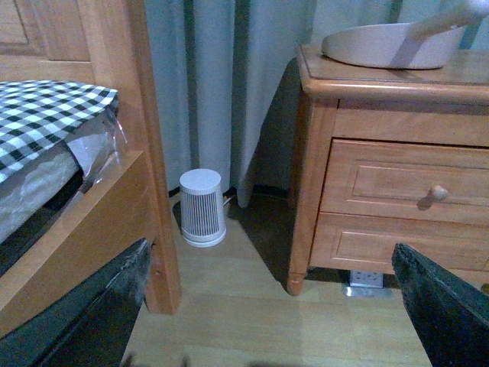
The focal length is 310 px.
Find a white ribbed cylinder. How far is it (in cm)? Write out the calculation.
Pixel: (202, 207)
Edge pixels: (198, 168), (205, 247)
Size in pixels = √((205 − 198)² + (247 − 168)²) = 79 px
Physical size ≈ 22.6 cm
Distance = focal length × physical size ÷ size in pixels = 310 × 22.6 ÷ 79 = 88.7 cm
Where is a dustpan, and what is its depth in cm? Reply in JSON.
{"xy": [390, 46], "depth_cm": 46.0}
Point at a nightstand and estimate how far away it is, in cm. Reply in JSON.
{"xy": [367, 176], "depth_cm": 49.1}
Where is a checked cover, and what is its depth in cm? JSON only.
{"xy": [45, 114], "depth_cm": 29.4}
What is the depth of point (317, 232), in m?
0.579
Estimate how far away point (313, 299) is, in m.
0.716
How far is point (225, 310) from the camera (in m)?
0.691
